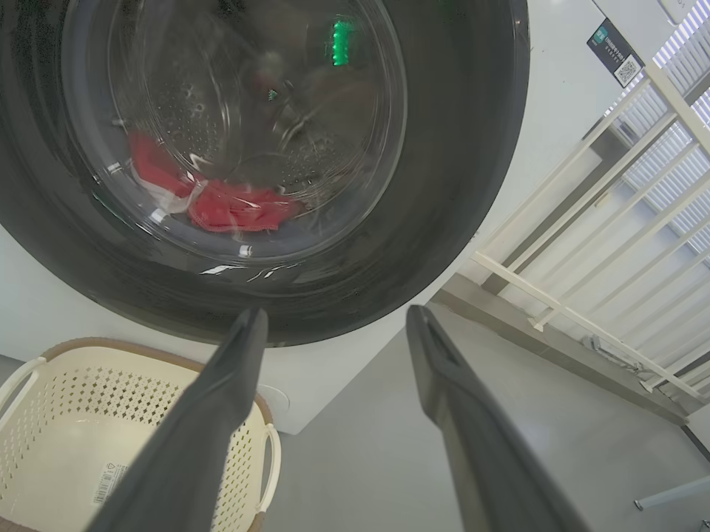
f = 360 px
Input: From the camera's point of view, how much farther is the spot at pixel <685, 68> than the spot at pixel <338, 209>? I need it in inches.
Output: Around 29.8 in.
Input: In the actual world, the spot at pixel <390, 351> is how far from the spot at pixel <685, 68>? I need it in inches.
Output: Around 52.8 in.
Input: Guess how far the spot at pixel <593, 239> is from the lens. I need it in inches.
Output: Around 60.4 in.
